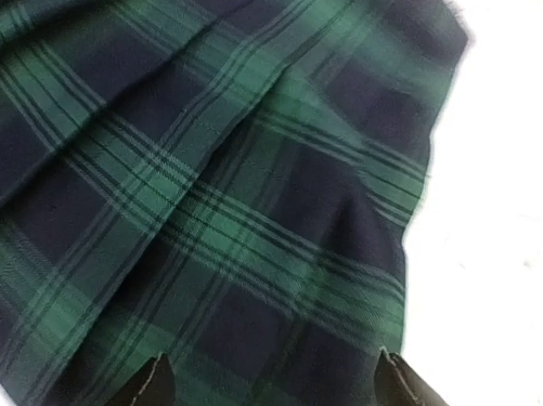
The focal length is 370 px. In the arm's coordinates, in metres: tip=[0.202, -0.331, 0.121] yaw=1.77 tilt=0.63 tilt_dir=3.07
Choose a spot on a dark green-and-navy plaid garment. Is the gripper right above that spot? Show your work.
Dark green-and-navy plaid garment: at (179, 113)
Where the gripper would land: (243, 319)
Error right in the image ≈ -0.034 m
Error up in the image ≈ 0.110 m
Image right, in the arm's axes = (cos(yaw), sin(yaw)) = (cos(1.77), sin(1.77)) = (-0.198, 0.980)
Image up, in the arm's axes = (-sin(yaw), cos(yaw)) = (-0.980, -0.198)
Move = error right × image right + error up × image up = -0.034 × (-0.198, 0.980) + 0.110 × (-0.980, -0.198) = (-0.101, -0.055) m
Target = tip + move = (0.202, -0.331) + (-0.101, -0.055) = (0.101, -0.386) m
Distance to move = √((-0.101)² + (-0.055)²) = 0.115 m
Lined up (within 0.02 m)? 0.115 ≥ 0.02, so no
